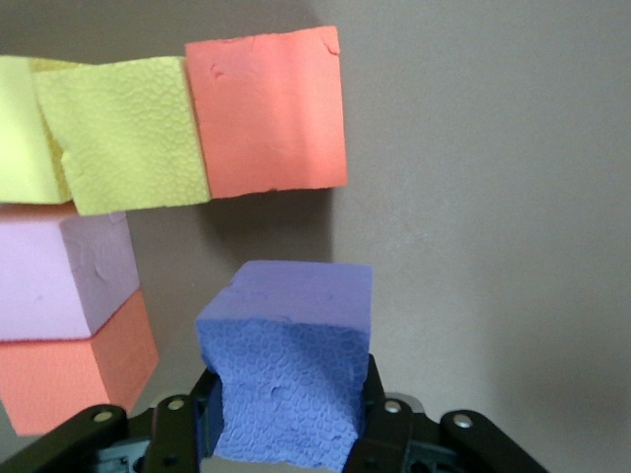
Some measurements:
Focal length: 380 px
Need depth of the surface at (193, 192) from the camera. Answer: about 16.5 cm
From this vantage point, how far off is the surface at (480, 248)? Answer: about 23.8 cm
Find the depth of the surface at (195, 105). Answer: about 15.5 cm
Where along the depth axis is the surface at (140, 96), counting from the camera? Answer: about 15.1 cm
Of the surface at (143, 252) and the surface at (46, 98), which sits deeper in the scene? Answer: the surface at (143, 252)
